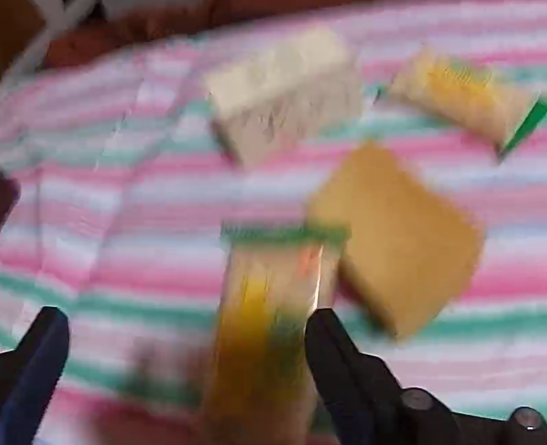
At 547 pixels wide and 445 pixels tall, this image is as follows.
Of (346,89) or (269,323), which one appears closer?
(269,323)

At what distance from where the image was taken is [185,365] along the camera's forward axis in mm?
196

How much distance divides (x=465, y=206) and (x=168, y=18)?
1.324ft

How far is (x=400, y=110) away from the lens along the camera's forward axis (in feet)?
0.86

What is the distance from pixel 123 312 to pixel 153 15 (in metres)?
0.45

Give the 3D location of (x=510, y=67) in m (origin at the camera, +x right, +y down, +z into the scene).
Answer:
(0.176, -0.104, 0.253)

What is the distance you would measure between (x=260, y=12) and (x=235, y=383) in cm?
36.2

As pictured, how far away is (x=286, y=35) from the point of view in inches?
14.08

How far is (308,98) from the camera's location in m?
0.25

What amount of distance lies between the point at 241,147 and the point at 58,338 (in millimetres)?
186

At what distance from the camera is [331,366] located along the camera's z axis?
3.73 inches

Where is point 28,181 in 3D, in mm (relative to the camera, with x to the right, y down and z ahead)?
(-225, -37, 340)

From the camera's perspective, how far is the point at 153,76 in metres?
0.39

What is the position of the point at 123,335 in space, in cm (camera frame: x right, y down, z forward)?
(-8.0, 6.3, 21.5)

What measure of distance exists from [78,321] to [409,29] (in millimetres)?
331

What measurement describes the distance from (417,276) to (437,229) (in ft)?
0.06

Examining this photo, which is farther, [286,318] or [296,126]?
[296,126]

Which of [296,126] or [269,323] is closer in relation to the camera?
[269,323]

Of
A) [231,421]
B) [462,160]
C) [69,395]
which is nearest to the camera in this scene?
[231,421]

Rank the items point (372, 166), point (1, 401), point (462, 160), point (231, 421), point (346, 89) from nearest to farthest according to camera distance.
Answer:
point (1, 401) < point (231, 421) < point (372, 166) < point (462, 160) < point (346, 89)

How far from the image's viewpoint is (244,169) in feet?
0.88

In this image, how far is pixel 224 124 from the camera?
9.54 inches

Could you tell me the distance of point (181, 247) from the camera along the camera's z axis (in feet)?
0.80
